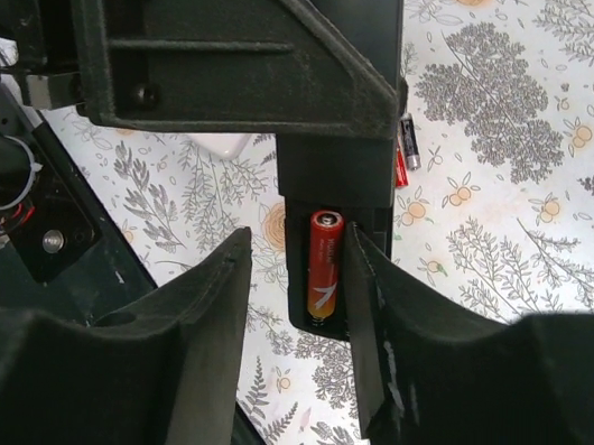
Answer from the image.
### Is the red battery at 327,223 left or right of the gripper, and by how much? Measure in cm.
right by 1.0 centimetres

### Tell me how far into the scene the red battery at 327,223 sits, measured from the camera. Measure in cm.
~14.3 centimetres

